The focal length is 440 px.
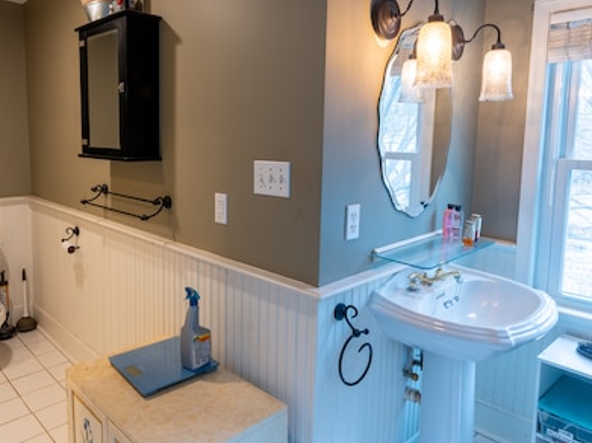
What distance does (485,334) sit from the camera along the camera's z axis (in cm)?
149

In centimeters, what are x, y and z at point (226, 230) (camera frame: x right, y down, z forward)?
(-29, 3, 177)

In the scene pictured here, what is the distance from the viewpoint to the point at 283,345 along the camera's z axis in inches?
63.8

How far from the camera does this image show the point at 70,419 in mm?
1731

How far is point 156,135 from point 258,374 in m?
1.13

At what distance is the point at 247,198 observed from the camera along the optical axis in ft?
5.48

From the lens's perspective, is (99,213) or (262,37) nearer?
(262,37)

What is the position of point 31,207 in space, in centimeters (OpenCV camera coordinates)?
(-202, -10, 320)

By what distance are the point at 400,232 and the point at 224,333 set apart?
0.83 m

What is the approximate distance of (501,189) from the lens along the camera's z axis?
2.28 metres

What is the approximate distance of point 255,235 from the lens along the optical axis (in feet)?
5.49

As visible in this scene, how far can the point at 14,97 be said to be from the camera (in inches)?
120

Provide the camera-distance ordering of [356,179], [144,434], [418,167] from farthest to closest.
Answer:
1. [418,167]
2. [356,179]
3. [144,434]

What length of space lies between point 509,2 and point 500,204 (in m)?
0.98

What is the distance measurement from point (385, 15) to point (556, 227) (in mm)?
1328

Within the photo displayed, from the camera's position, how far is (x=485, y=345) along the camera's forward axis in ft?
4.91

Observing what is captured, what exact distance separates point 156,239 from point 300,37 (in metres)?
1.17

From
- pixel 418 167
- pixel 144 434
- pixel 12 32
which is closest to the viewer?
pixel 144 434

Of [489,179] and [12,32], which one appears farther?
[12,32]

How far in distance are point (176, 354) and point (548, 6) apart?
2203 millimetres

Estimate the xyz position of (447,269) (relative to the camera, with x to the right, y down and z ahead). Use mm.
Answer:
(648, 202, 2017)

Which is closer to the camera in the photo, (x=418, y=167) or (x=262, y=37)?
(x=262, y=37)

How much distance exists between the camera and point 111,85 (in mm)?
1982
